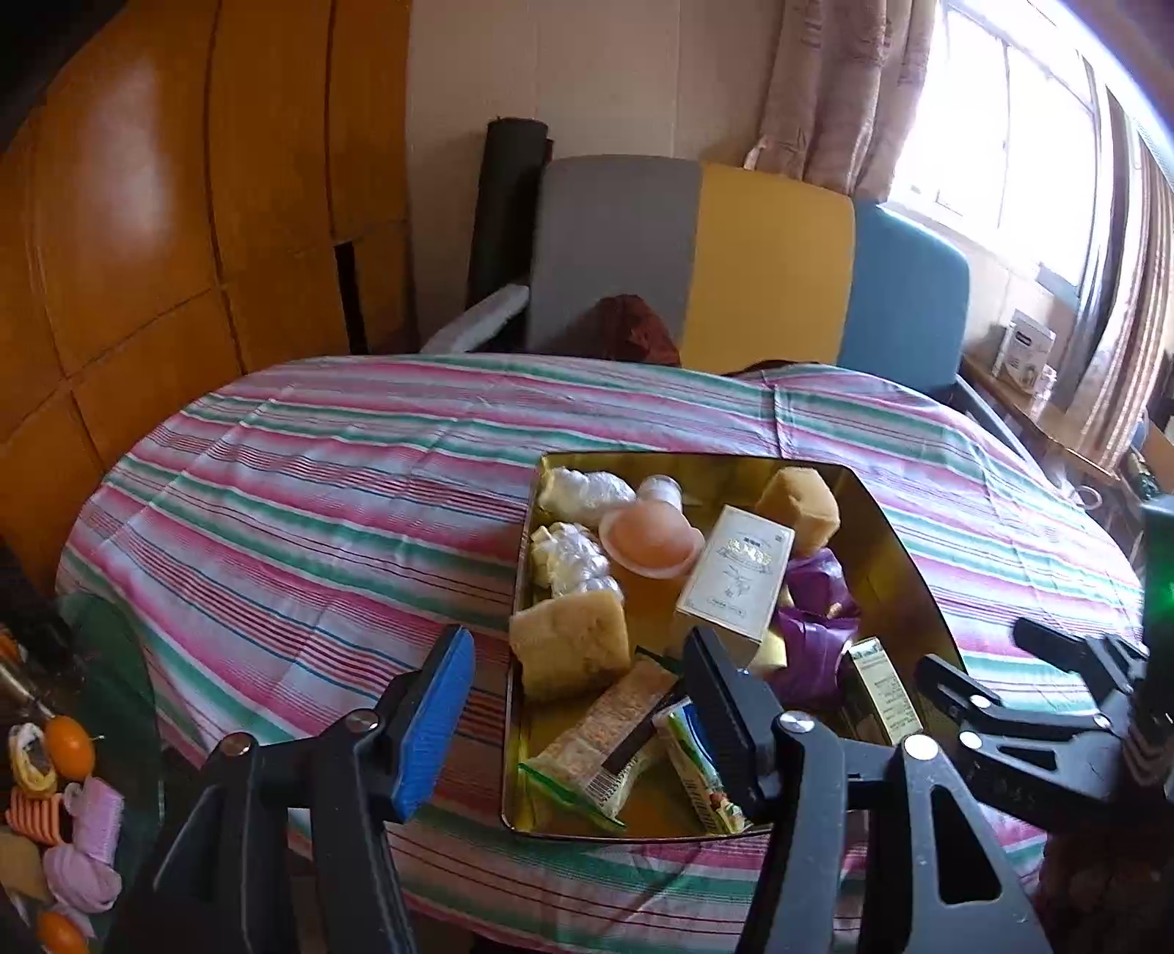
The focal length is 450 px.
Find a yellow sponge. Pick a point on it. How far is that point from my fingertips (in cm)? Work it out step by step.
Where the fingertips would meet: pixel (575, 629), depth ≈ 13.1 cm
Yellow sponge: pixel (569, 641), depth ≈ 21.1 cm
Ahead = object depth - fingertip depth = 21.1 - 13.1 = 8.0 cm
Right of the fingertips ≈ -0.3 cm
Down from the fingertips ≈ 2.7 cm
Straight-line distance = √(ahead² + right² + down²) = √(8.0² + (-0.3)² + 2.7²) = 8.4 cm
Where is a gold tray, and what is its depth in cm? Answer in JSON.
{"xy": [899, 610], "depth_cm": 26.8}
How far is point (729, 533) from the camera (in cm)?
27.2
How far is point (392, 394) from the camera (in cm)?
53.0
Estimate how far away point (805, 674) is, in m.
0.225
